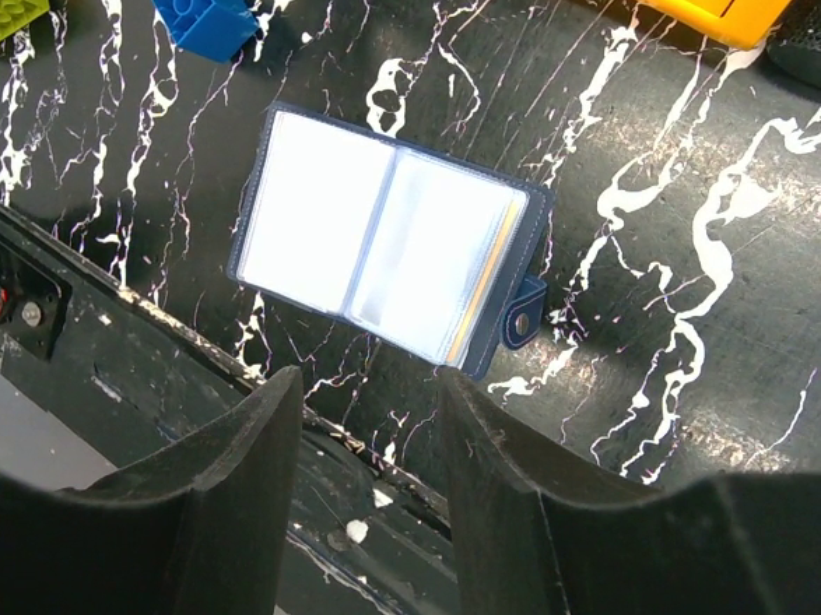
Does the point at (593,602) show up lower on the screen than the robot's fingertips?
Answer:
Yes
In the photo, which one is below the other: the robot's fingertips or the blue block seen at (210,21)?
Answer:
The robot's fingertips
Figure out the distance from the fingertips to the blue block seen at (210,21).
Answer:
About 23.3 cm
